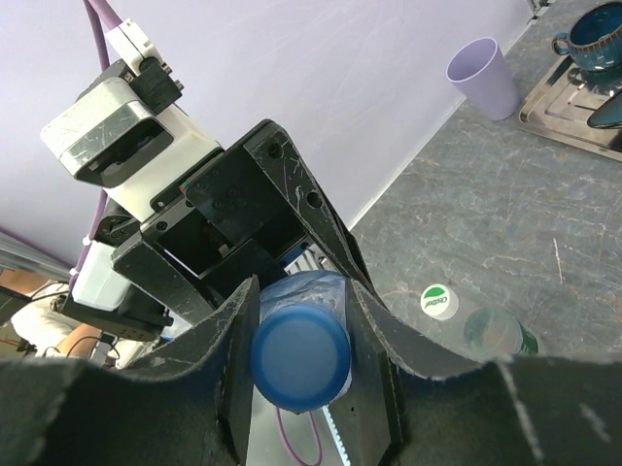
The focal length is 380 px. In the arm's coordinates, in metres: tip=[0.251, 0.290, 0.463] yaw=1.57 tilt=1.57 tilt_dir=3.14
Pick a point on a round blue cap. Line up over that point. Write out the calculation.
Round blue cap: pixel (301, 345)
Where the gripper would land: (604, 450)
Offset right in the picture ≈ 0.012 m, ignoring height (the point only appears left of the landing spot because of the viewpoint)
Offset up in the picture ≈ -0.032 m, ignoring height (the point only appears above the landing spot because of the viewpoint)
Picture right, in the arm's axes = (cos(yaw), sin(yaw)) = (cos(1.57), sin(1.57)) = (0.001, 1.000)
Picture up, in the arm's axes = (-sin(yaw), cos(yaw)) = (-1.000, 0.001)
Move = offset right * picture right + offset up * picture up = 0.012 * (0.001, 1.000) + (-0.032) * (-1.000, 0.001) = (0.032, 0.012) m
Goal = tip + move = (0.251, 0.290) + (0.032, 0.012) = (0.283, 0.302) m
Distance to move = sqrt(0.032^2 + 0.012^2) = 0.034 m
Lined up before moving (within 0.02 m)? 0.034 >= 0.02, so no
